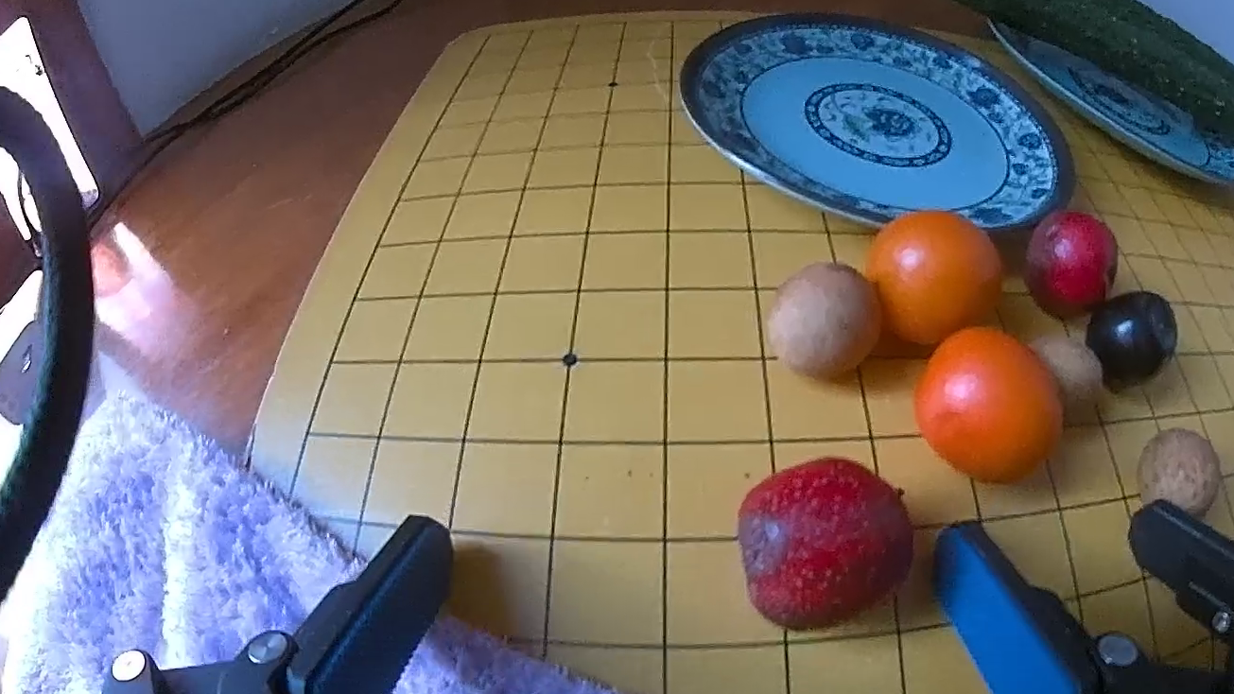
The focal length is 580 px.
1. With x increasing rightward, is the step dx from the image centre to the red fruit at 823,533 positive?
[a] no
[b] yes
b
2. Which side edge of the image, right or left, would the red fruit at 823,533 reach if pushed sideways along the longest route out?
[a] left
[b] right
a
3. Is the left half of the image free of the blue-and-white patterned plate at 865,120?
[a] yes
[b] no
a
4. Moving your eyes upward from the bottom of the picture, which do you hit first: the small tan fruit at 823,316 or the red fruit at 823,533?
[a] the red fruit
[b] the small tan fruit
a
